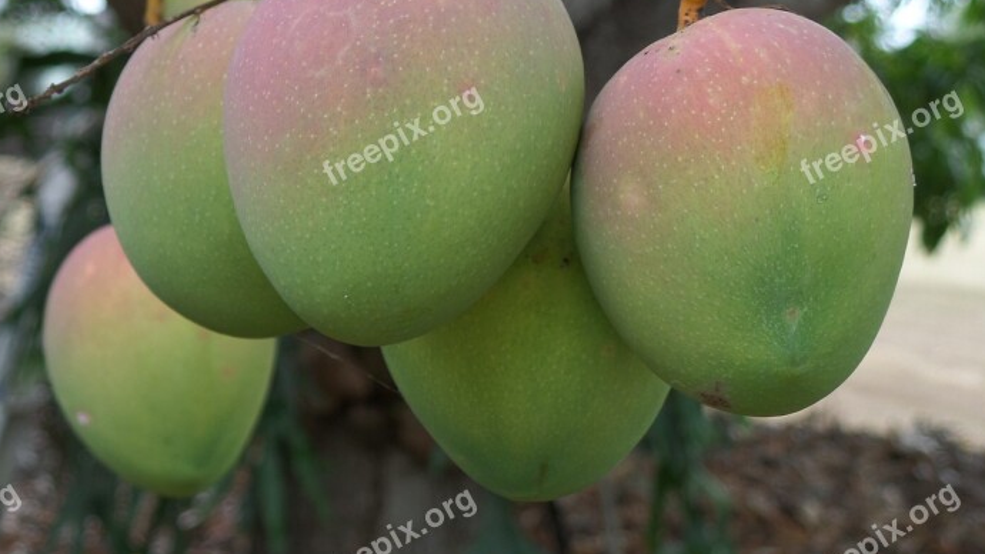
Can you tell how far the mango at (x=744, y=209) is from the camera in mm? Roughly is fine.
454 millimeters

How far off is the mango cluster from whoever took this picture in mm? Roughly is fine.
452 millimeters

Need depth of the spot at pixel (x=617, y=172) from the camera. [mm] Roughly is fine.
465 millimeters

